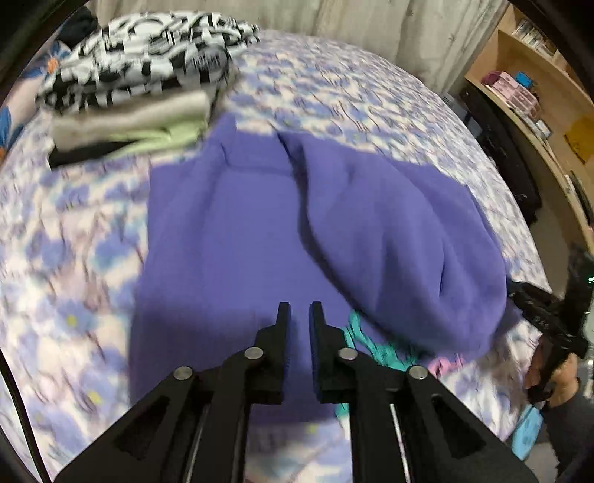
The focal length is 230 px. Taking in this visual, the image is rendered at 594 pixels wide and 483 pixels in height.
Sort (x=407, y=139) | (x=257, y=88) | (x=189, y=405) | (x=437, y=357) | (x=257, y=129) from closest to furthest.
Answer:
(x=189, y=405) < (x=437, y=357) < (x=257, y=129) < (x=257, y=88) < (x=407, y=139)

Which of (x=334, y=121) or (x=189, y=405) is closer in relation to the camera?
(x=189, y=405)

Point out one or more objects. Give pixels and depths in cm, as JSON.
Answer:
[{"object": "bed", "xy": [371, 93], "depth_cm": 47.9}]

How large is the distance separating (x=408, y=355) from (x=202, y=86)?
1.184 ft

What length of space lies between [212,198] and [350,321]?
15.6 centimetres

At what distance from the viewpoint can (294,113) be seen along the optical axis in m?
0.336

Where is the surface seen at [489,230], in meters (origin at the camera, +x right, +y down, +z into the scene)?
(0.340, -0.039, 0.293)

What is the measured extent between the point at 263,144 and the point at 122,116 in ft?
0.652

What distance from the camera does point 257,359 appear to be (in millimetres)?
71

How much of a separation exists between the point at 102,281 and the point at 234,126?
8.06 inches

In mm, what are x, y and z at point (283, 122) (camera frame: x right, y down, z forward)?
(-20, -205, 319)

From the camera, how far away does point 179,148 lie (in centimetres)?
24.7

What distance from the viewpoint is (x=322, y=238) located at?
0.179 m

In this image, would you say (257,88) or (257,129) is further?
(257,88)

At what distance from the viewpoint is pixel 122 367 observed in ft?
0.420

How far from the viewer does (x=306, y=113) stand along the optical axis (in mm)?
345

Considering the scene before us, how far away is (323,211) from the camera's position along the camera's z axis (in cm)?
18.3

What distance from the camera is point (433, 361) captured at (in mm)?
170
